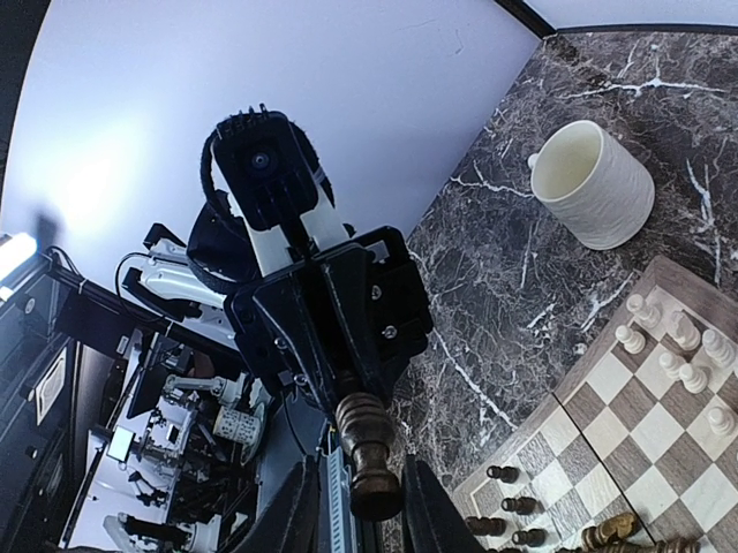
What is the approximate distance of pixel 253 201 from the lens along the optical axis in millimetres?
172

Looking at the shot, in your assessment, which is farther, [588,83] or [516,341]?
[588,83]

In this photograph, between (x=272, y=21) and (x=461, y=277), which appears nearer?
(x=461, y=277)

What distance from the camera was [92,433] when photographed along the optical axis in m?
2.675

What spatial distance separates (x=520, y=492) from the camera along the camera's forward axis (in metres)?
0.270

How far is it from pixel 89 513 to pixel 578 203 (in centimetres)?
406.5

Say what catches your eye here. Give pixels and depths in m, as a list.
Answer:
- cream mug (594,186): 0.277 m

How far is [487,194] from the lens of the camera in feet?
1.912

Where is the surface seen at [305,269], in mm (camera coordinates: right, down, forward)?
(-25, -4, 185)

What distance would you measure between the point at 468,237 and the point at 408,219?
0.269 meters

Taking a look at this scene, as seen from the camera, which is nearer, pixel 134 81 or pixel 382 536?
pixel 382 536

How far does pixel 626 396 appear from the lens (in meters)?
0.229

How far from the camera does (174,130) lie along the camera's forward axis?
695mm

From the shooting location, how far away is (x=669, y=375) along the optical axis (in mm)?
199

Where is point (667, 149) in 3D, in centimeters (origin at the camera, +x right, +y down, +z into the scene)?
(30.2, -12.5, 29.1)

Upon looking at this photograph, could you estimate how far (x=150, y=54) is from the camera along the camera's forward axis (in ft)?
2.007

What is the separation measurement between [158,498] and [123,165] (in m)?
3.286

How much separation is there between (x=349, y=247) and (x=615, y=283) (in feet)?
0.867
